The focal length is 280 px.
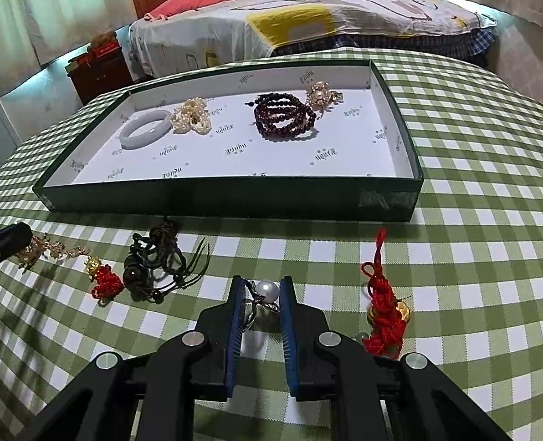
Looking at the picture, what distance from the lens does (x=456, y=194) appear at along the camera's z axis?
6.72 inches

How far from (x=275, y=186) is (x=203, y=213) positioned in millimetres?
60

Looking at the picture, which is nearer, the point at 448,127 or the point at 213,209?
the point at 213,209

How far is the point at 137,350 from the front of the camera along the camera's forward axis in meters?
0.130

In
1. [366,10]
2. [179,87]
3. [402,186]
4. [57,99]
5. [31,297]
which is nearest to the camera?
[402,186]

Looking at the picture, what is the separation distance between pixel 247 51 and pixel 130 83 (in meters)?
1.828

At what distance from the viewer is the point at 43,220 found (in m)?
0.227

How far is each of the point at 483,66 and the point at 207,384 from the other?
1.804m

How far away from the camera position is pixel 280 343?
5.00 inches

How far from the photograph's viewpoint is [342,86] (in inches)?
11.60

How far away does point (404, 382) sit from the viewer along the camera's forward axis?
0.196ft

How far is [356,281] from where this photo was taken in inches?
5.62

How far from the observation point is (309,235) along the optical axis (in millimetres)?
168

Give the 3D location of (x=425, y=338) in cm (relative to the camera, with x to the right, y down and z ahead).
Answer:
(7.6, 5.8, 11.4)

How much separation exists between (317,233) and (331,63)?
220mm

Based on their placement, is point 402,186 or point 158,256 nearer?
point 402,186

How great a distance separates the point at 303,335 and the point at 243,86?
313mm

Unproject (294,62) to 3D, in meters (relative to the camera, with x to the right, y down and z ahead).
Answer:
(0.027, -0.182, 0.287)

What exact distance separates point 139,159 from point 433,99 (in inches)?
13.16

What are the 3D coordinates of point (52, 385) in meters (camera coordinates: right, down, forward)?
(-0.137, 0.106, 0.113)

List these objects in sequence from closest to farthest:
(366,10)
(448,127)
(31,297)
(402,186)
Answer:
1. (402,186)
2. (31,297)
3. (448,127)
4. (366,10)

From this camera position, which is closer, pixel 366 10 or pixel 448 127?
pixel 448 127

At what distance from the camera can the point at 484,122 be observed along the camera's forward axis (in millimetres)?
230
